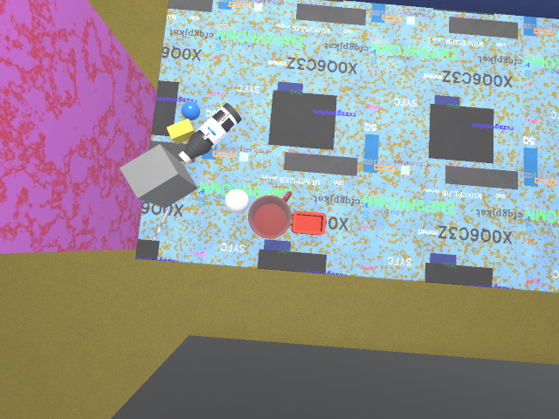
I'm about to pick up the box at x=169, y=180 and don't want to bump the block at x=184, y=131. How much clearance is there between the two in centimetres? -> 5.3 centimetres
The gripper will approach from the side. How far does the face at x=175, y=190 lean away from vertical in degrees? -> 0°
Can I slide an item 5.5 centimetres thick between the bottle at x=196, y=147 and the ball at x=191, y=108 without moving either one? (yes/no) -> no
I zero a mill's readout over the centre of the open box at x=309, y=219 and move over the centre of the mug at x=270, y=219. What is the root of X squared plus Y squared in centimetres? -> 9.0 centimetres
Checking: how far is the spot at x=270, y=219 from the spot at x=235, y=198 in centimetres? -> 10.4 centimetres
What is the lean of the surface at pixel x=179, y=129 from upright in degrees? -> 89°
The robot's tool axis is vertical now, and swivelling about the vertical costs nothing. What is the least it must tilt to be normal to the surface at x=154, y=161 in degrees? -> 0°
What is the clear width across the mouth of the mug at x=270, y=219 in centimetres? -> 8.7 centimetres
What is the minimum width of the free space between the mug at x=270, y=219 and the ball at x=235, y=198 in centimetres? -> 1.5 centimetres
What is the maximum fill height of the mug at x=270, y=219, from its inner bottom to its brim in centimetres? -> 8.5 centimetres
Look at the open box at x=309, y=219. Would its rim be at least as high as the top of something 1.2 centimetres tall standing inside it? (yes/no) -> yes
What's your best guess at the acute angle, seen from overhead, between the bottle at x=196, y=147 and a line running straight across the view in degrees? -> 45°
